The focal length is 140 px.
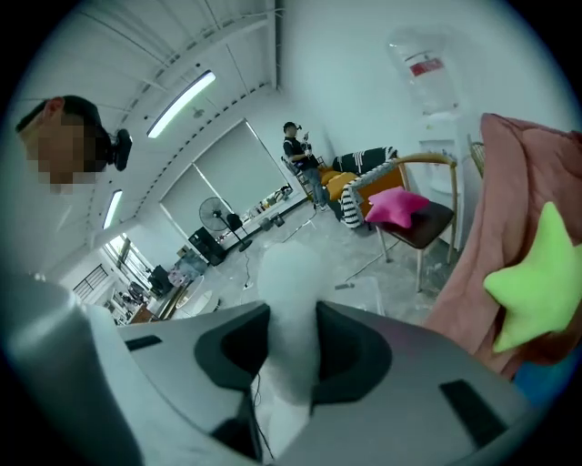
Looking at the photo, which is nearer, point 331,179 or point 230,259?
point 331,179

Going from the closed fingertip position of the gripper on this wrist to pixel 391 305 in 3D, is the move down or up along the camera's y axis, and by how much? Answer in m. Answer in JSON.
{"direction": "down", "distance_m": 0.391}

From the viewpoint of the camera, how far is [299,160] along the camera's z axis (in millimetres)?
2022

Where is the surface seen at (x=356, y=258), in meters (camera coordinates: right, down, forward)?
(0.543, 0.220, 1.155)

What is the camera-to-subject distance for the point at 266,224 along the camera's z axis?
3.243 meters

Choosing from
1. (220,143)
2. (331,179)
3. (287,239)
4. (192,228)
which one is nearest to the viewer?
(331,179)

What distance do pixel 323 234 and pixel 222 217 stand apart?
2.460 m

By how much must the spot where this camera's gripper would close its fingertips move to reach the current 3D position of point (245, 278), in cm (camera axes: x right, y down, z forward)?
(-74.5, 63.1, 182.6)

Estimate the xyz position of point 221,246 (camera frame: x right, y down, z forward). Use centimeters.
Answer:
(-208.1, 35.7, 353.4)

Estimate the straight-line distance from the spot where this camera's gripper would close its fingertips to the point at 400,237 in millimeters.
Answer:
701

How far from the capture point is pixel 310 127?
96.85 inches

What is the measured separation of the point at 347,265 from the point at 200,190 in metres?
3.832

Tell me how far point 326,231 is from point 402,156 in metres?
1.213

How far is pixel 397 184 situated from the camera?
107.7cm

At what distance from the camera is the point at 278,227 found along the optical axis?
295.7 centimetres

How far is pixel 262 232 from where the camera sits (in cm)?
334.1

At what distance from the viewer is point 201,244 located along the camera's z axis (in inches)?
120.17

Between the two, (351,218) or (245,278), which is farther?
(245,278)

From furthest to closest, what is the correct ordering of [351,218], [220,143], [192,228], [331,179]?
[192,228], [220,143], [331,179], [351,218]

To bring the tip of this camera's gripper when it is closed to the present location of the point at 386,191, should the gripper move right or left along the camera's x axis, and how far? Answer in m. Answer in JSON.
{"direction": "right", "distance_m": 0.508}

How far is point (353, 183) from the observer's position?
1.089m

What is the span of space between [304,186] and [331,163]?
77.0 cm

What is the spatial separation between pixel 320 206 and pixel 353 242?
1319 millimetres

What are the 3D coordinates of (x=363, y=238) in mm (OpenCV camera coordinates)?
(671, 55, 1288)

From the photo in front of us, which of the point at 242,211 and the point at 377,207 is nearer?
the point at 377,207

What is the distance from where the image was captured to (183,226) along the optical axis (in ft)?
11.156

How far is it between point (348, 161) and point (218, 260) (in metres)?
3.679
